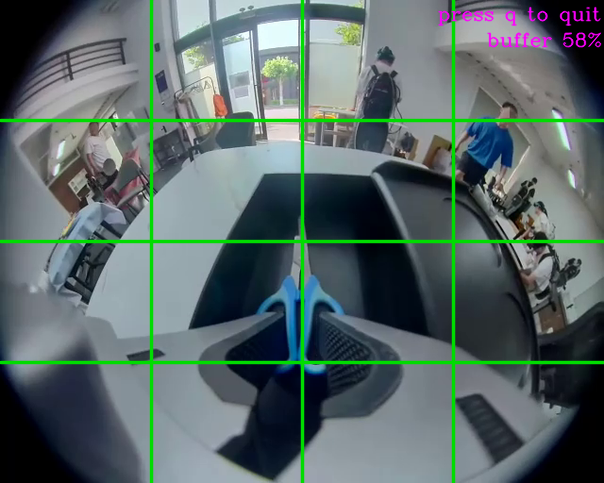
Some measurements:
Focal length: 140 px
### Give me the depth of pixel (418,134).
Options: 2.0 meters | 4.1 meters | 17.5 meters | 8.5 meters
2.0 meters

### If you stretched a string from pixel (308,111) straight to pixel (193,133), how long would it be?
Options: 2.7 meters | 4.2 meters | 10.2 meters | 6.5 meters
2.7 meters

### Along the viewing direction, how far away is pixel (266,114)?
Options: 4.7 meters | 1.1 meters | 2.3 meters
2.3 meters

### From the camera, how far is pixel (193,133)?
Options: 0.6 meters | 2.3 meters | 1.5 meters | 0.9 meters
2.3 meters

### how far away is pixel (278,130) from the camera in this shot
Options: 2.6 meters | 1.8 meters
2.6 meters

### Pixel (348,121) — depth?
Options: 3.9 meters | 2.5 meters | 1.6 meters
1.6 meters

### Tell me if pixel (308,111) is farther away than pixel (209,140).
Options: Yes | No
Yes

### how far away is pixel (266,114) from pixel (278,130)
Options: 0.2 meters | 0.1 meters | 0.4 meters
0.4 meters

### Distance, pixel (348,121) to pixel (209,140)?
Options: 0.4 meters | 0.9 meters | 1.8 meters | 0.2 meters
1.8 meters

